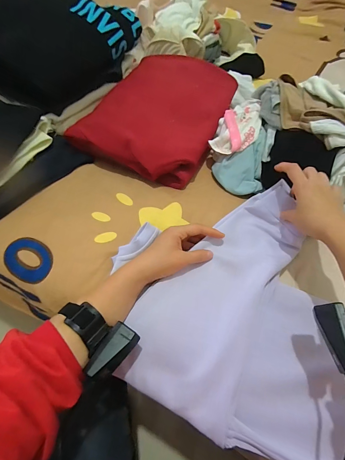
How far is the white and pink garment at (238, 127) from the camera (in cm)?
53.8
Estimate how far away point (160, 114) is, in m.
0.528
